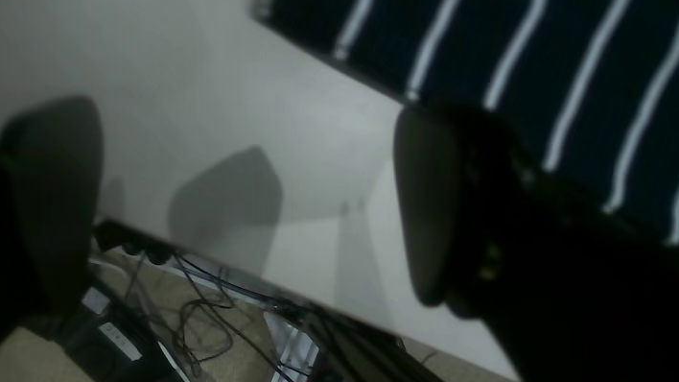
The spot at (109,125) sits 0.140m from the camera.
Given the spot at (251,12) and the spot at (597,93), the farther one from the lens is the spot at (597,93).
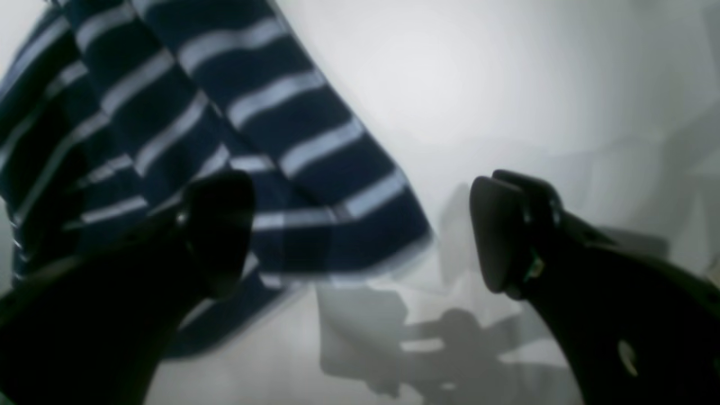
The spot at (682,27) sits 0.082m from the camera.
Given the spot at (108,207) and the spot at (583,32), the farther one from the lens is the spot at (108,207).
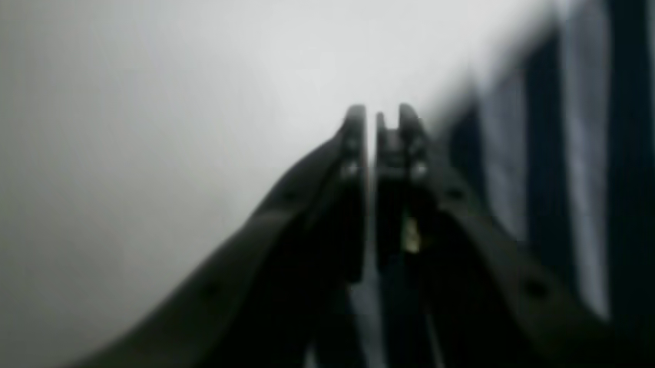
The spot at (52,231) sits 0.219m from the camera.
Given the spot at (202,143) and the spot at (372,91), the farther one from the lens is the spot at (202,143).
